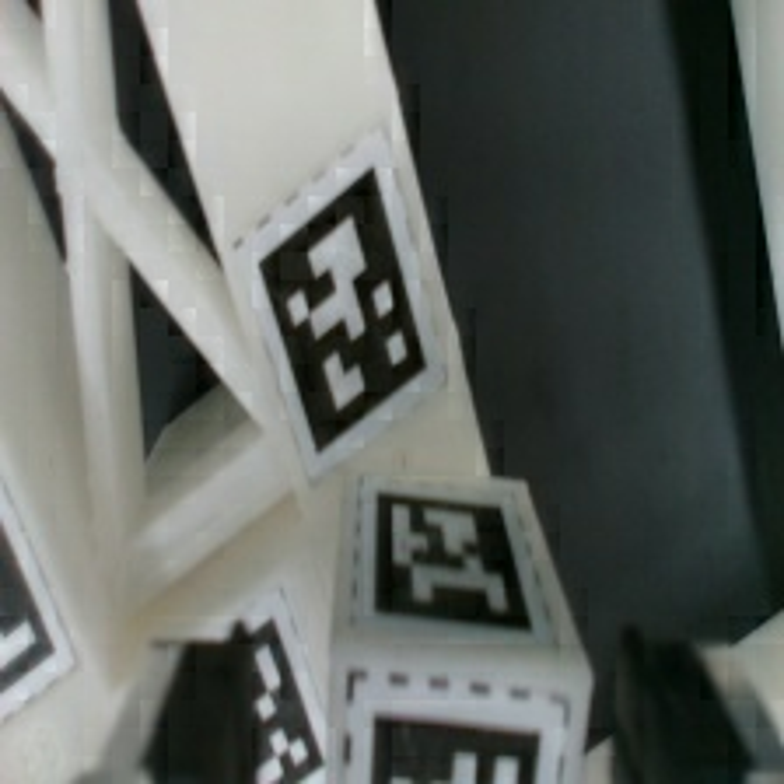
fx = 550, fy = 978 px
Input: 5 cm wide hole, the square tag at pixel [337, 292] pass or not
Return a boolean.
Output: True
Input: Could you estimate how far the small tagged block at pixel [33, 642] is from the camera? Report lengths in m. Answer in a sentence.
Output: The camera sees the small tagged block at pixel [33, 642] at a depth of 0.101 m.
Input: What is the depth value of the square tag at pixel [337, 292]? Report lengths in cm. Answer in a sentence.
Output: From the lens, the square tag at pixel [337, 292] is about 8.8 cm away.
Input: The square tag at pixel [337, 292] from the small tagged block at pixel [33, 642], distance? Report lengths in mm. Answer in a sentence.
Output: In the real scene, the square tag at pixel [337, 292] and the small tagged block at pixel [33, 642] are separated by 68 mm, point to point.
